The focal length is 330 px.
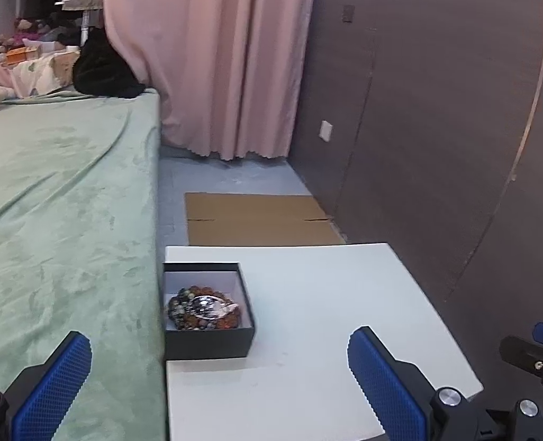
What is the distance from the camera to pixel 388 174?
1.17m

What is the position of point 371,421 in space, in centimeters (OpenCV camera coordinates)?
(13.1, 24.0, 32.9)

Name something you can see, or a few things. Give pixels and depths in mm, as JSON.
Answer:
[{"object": "dark panel wall", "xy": [459, 113], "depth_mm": 821}, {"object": "green blanket", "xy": [9, 235], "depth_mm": 463}, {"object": "black open box", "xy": [208, 341], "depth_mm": 348}, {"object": "white table", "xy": [305, 383], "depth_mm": 368}]

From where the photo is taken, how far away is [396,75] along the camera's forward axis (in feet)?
3.52

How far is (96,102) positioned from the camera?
124.3cm

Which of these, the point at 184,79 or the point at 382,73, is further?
the point at 184,79

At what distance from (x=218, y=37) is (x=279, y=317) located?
1.55 metres

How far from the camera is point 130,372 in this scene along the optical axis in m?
0.33

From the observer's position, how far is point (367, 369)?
9.8 cm

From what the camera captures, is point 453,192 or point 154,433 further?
point 453,192

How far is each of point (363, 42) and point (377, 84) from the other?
231 mm

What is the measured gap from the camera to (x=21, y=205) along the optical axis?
0.55 metres

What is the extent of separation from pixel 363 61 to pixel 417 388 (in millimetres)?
1432

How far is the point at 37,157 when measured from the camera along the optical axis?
74.3 cm

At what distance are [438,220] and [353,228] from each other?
0.51 meters

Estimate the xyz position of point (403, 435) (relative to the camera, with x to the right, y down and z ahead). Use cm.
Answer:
(3.9, 5.7, 6.9)

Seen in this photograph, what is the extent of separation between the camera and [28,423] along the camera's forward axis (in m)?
0.05

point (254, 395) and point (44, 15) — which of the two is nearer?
point (254, 395)
